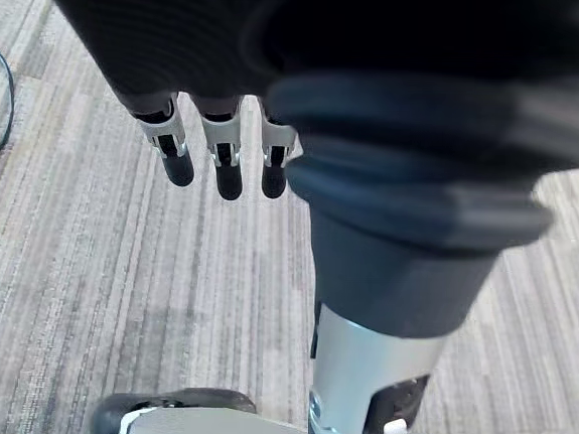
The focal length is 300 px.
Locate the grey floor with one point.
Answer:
(58, 235)

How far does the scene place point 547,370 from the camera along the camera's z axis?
1.904 ft

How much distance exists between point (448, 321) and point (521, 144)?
0.04 meters

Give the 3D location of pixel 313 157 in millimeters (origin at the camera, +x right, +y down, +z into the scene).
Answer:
(5, -12, 61)

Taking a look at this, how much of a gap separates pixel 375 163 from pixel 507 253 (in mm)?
755

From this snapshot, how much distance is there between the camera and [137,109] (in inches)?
4.44

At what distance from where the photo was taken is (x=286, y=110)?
0.06 metres

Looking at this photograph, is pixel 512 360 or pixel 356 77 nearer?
pixel 356 77

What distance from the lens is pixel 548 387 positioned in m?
0.57

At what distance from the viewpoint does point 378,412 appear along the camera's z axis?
0.247ft

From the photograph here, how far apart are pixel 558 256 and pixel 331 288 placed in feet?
3.01

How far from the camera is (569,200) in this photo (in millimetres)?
849

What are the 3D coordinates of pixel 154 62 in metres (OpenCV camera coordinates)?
(-0.033, -0.038, 0.077)

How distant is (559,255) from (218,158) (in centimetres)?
89.2

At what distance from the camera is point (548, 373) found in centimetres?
57.9

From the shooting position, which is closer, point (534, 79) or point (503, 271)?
point (534, 79)

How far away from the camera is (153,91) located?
0.304ft

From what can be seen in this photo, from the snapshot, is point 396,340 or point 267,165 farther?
point 267,165
